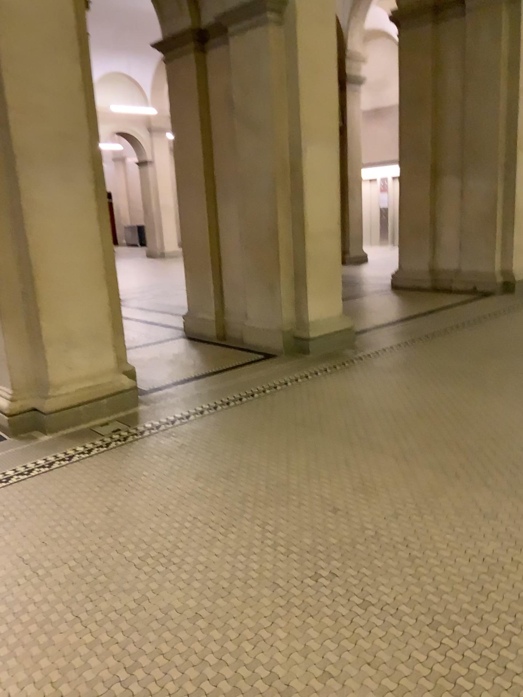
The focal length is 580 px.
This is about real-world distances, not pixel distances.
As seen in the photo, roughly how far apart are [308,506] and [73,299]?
2.27 metres

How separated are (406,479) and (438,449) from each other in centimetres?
45

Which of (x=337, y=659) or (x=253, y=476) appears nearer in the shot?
(x=337, y=659)

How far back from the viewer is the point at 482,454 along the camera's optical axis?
10.6 feet

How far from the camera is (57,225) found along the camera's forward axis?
3900 millimetres

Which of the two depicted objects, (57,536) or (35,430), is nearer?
(57,536)

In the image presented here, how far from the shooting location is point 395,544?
2.42 metres

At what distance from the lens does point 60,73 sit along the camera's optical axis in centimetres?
375

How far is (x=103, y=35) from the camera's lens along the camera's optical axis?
4219mm

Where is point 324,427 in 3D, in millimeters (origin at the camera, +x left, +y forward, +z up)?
(-414, 3756, -562)

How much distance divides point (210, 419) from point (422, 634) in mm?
2296

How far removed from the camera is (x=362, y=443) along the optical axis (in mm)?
3471

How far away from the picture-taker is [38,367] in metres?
4.05

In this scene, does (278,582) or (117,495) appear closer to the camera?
(278,582)

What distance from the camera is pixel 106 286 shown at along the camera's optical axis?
427 centimetres

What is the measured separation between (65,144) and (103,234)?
2.23ft

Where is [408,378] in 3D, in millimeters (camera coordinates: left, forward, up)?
(-1197, 4676, -304)

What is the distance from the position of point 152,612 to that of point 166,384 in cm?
283

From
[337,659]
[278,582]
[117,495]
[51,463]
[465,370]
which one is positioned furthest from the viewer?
[465,370]

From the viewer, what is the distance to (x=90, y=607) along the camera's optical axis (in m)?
2.15

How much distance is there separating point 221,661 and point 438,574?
89 centimetres

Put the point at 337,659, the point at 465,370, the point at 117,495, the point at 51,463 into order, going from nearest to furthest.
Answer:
the point at 337,659 → the point at 117,495 → the point at 51,463 → the point at 465,370

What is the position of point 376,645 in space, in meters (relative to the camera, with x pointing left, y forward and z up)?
(-0.38, 1.89, -0.99)
